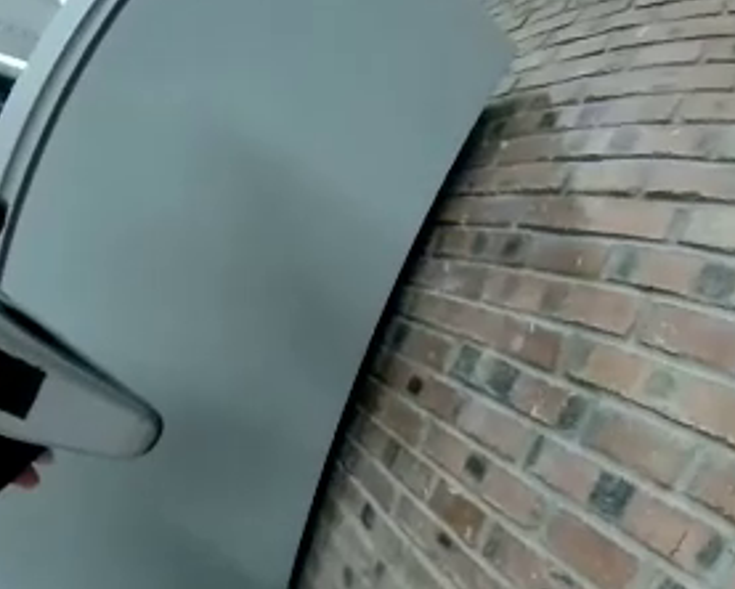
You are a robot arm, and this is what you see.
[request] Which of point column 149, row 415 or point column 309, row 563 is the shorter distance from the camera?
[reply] point column 149, row 415
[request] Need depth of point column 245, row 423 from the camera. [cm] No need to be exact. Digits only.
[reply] 61
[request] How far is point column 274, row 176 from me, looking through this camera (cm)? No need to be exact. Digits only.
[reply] 60
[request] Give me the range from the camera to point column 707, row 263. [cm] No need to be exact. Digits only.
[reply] 30
